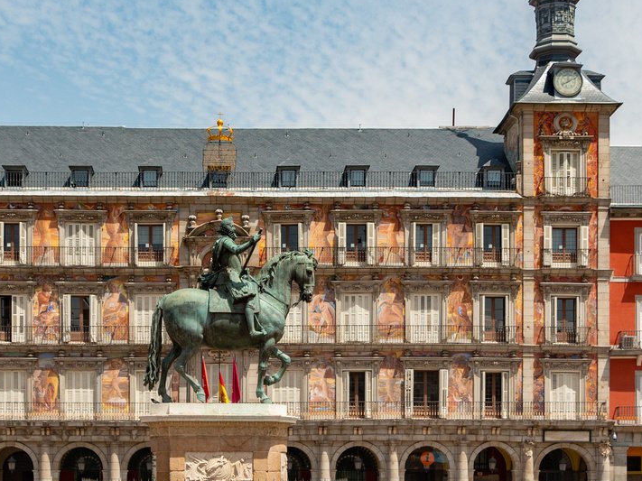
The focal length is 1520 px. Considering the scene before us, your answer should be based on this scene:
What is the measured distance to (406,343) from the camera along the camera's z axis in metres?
67.9

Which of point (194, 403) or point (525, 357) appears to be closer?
point (194, 403)

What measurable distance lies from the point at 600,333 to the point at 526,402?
448 cm

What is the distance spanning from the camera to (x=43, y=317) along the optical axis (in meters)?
67.3

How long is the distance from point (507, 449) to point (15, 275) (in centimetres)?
2305

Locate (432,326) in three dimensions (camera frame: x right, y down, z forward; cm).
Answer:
(493, 382, 6838)

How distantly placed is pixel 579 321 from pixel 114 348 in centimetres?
2068

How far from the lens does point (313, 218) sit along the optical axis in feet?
225

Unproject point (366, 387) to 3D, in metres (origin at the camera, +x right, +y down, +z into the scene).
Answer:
(1.99, 6.53, 68.01)

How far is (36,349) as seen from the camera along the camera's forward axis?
66.9 meters

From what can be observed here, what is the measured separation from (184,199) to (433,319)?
1234cm

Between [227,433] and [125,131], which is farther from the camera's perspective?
[125,131]

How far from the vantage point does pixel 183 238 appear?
6739cm

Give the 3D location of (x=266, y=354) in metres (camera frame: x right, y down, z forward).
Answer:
(-1.15, 2.40, 32.14)

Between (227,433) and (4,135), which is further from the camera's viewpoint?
(4,135)

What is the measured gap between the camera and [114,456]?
6628 cm

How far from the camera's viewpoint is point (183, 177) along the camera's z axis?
70.1 metres

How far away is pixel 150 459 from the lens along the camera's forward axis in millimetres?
68520

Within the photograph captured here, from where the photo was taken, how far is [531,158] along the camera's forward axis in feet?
226

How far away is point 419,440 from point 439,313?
5.72m

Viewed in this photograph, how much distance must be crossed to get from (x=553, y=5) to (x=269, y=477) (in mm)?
48125
